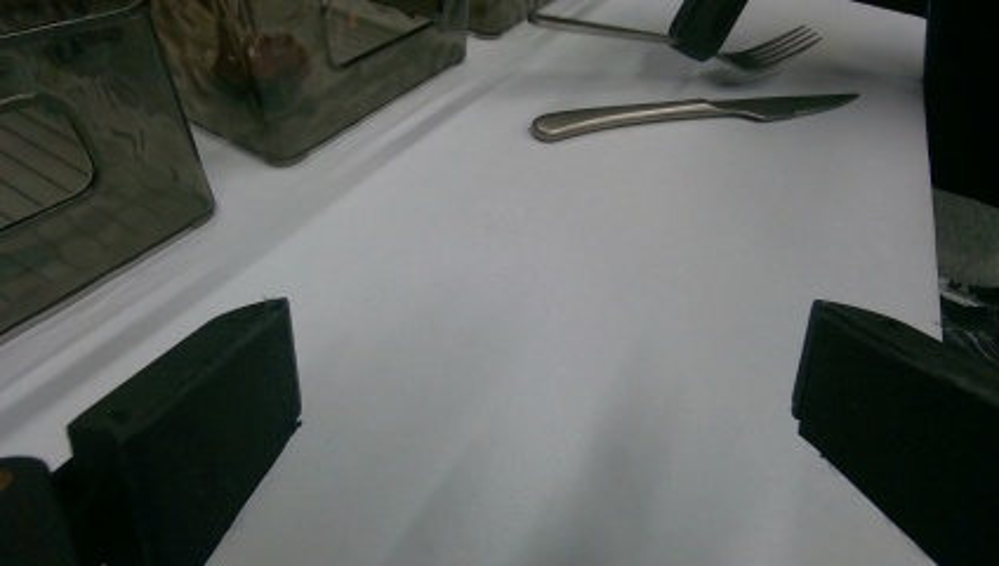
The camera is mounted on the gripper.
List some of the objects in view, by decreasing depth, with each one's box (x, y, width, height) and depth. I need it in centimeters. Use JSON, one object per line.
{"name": "silver fork", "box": [528, 12, 292, 61], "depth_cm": 33.9}
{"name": "silver table knife", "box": [530, 94, 328, 48], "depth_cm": 26.0}
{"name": "clear plastic bin", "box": [153, 0, 314, 165], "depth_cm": 19.8}
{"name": "clear plastic bin", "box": [0, 0, 214, 335], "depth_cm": 15.3}

